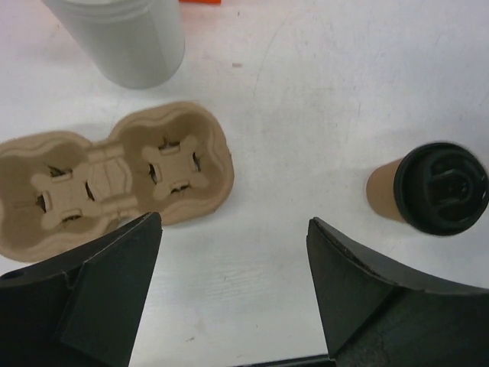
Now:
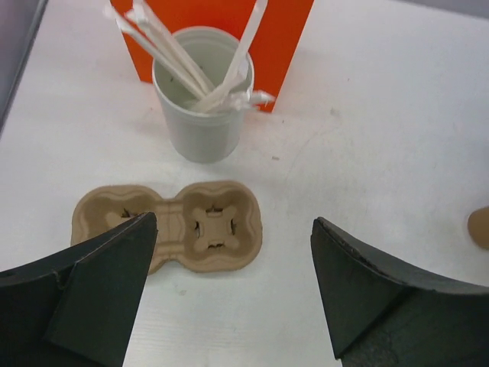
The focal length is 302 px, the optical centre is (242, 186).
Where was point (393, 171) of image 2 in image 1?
[386, 56]
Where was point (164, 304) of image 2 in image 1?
hidden
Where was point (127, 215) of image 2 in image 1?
[59, 172]
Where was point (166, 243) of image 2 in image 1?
[111, 199]
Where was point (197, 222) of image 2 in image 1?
[151, 165]
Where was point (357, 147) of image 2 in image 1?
[339, 33]
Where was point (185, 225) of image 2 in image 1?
[130, 171]
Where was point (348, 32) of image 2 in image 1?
out of view
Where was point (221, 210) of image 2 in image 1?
[178, 144]
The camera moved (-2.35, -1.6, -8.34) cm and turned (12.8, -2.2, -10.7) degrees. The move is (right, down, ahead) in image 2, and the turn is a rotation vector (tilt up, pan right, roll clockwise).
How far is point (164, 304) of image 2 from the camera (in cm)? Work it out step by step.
In image 1: hidden, so can't triangulate
Depth ≈ 39.1 cm
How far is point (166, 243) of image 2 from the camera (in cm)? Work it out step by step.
In image 1: (111, 199)
Lens distortion: small
Without the rotation = (111, 199) rotated by (-12.8, 2.2, 10.7) degrees = (115, 243)
Parallax in x = 115 - 166 = -51 px
Pixels from centre = 115 - 242 = -127 px
Depth = (focal length · move right - pixels from centre · move ahead) / parallax = (302 · (-2.35) - (-127) · (-8.34)) / (-51) = (-709.7 - 1059.18) / (-51) = -1768.88 / (-51) = 34.7 cm
